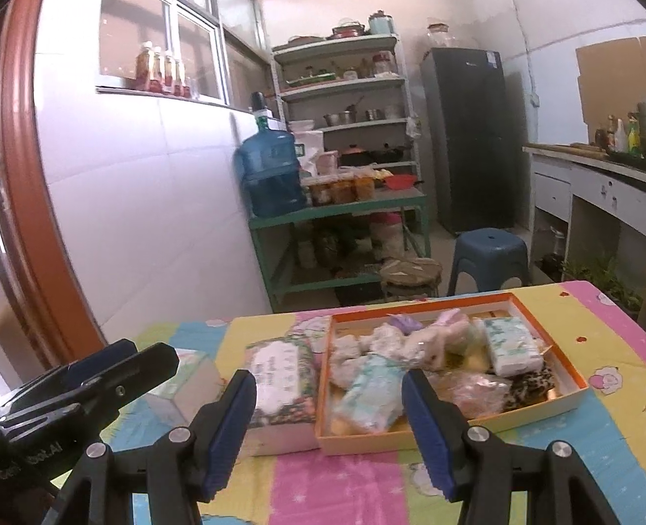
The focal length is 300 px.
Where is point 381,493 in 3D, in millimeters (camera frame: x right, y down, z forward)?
(52, 205, 211)

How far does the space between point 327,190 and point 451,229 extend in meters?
1.349

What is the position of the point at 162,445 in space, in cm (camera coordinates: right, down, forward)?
(-4.6, 5.0, 6.5)

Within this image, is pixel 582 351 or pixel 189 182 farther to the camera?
pixel 189 182

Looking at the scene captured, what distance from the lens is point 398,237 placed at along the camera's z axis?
1933 mm

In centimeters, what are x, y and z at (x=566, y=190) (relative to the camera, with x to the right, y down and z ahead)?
(102.0, -34.0, 95.2)

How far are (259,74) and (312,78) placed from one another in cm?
52.4

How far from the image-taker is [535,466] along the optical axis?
0.054 meters

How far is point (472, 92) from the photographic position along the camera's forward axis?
1777mm

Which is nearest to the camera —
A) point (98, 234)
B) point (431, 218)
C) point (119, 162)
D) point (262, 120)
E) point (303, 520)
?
point (303, 520)

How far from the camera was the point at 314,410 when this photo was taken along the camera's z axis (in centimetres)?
27.4

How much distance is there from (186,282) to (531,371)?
85.6 cm

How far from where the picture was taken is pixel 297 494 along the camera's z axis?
0.224 m

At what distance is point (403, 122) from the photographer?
2.208 m

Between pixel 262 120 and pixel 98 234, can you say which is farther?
pixel 262 120

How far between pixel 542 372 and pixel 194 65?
1670mm

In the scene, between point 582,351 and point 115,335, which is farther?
point 115,335

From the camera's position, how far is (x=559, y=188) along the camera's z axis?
1002 millimetres

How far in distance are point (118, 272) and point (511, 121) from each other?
2545 millimetres

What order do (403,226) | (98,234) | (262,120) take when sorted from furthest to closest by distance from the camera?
(403,226)
(262,120)
(98,234)

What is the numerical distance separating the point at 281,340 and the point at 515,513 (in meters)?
0.335

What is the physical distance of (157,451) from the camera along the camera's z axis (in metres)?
0.062

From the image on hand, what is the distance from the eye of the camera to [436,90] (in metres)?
1.893
